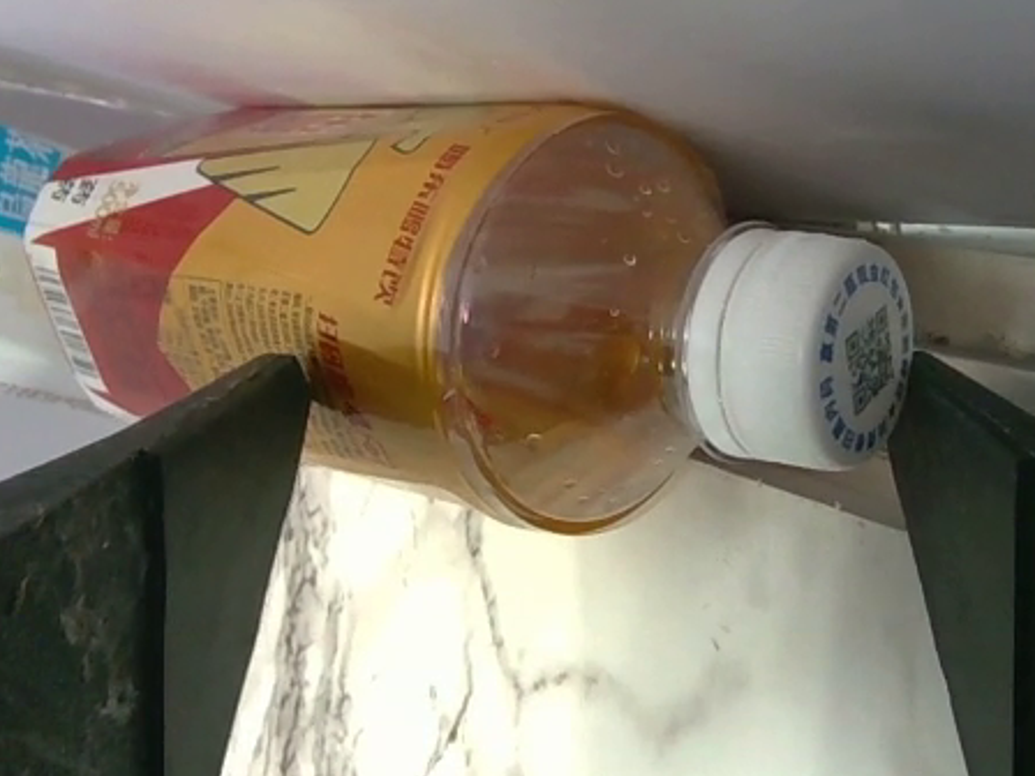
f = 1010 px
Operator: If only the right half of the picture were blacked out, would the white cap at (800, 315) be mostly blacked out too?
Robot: Yes.
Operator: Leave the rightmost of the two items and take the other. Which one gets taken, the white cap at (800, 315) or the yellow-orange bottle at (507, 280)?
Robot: The yellow-orange bottle.
